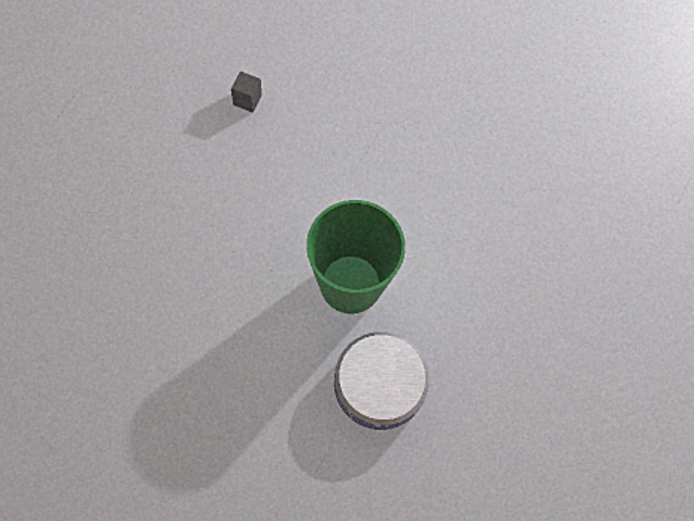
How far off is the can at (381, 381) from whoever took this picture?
Roughly 84.7 centimeters from the viewpoint.

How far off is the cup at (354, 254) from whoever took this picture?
Roughly 91.4 centimeters from the viewpoint.

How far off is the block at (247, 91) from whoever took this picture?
Roughly 94.1 centimeters from the viewpoint.

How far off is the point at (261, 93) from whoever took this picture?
Roughly 97.5 centimeters from the viewpoint.

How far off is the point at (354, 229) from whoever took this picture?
Roughly 86.9 centimeters from the viewpoint.

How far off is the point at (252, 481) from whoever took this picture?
Roughly 84.8 centimeters from the viewpoint.

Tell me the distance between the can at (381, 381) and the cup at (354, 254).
Somewhere around 13.4 centimeters.

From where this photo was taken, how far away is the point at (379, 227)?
About 85.0 centimeters.

